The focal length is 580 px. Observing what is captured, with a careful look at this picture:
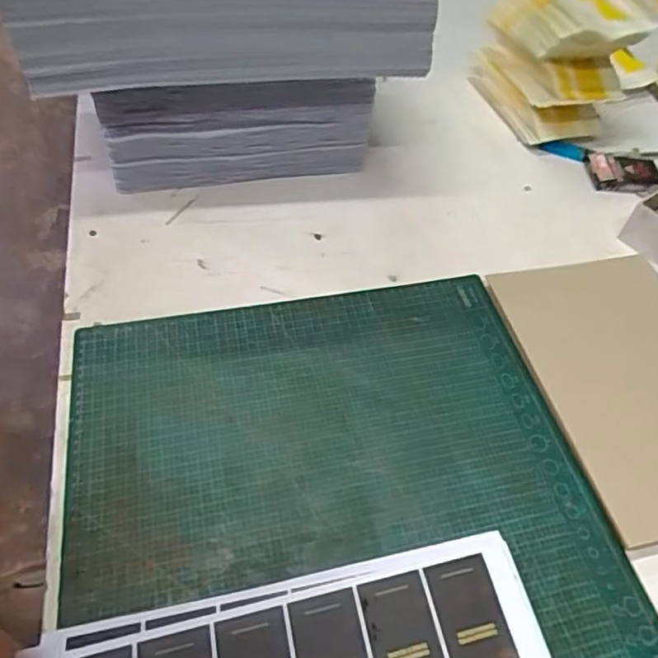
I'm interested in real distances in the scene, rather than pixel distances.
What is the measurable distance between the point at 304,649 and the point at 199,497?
15.8 centimetres

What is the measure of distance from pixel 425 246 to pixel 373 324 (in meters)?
0.134

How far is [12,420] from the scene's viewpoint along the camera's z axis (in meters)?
1.341

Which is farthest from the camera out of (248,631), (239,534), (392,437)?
(392,437)

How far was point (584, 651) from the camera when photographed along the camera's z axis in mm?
443

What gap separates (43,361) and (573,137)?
4.096 ft

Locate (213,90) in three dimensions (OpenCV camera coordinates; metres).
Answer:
(-0.128, -0.264, 0.630)

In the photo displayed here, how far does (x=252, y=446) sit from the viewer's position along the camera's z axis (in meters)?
0.530

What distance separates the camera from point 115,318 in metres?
0.611

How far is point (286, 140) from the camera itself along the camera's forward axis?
28.23 inches

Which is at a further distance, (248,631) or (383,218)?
(383,218)

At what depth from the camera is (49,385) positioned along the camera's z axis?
1.387 metres

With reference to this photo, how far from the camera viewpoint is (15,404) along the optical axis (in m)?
1.360

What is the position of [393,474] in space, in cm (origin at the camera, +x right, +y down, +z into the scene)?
(5.8, 12.9, 52.3)

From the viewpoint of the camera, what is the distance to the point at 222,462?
0.519 metres

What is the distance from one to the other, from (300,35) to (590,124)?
0.487 m

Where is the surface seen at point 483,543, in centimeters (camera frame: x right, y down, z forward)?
(11.5, 15.9, 43.7)

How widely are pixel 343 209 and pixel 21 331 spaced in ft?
3.558

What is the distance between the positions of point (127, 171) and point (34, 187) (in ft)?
4.700

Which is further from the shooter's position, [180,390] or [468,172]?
[468,172]

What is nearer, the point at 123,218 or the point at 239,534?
the point at 239,534

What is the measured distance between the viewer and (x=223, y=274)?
655mm

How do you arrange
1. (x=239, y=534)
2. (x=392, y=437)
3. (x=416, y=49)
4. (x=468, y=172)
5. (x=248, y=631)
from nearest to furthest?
(x=248, y=631) < (x=239, y=534) < (x=392, y=437) < (x=416, y=49) < (x=468, y=172)
